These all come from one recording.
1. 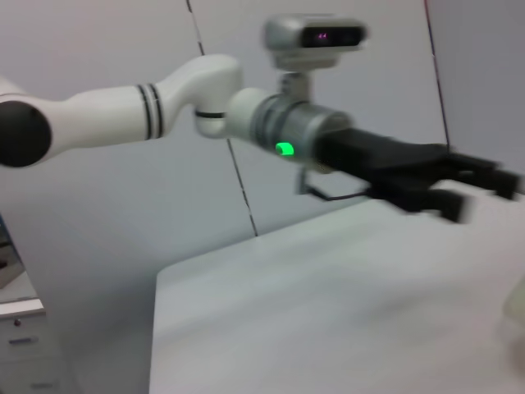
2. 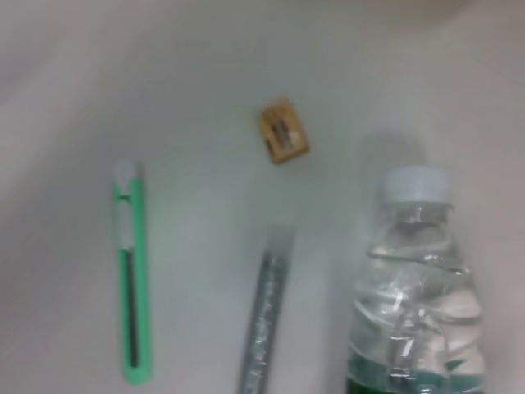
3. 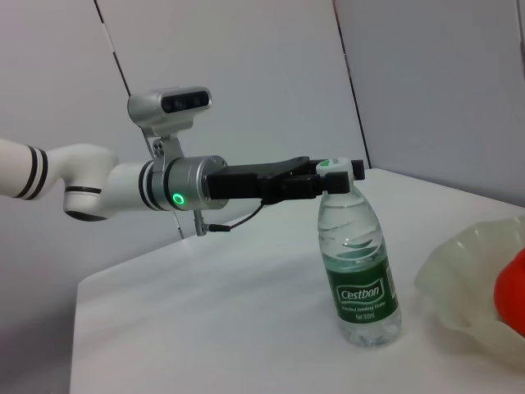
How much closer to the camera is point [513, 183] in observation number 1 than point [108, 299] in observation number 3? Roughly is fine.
310 mm

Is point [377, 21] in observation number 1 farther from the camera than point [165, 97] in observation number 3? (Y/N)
Y

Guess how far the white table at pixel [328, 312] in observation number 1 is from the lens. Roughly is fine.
609 mm

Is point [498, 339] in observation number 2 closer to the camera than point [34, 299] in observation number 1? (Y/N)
Y

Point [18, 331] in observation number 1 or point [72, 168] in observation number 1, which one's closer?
Point [72, 168] in observation number 1

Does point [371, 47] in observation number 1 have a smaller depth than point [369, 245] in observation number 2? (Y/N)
N

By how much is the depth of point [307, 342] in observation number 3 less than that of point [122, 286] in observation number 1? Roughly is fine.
401 mm

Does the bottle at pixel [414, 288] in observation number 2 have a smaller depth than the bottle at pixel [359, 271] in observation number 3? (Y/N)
Y

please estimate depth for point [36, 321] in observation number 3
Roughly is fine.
863 mm

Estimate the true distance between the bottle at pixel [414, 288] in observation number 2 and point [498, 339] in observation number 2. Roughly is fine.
69 mm

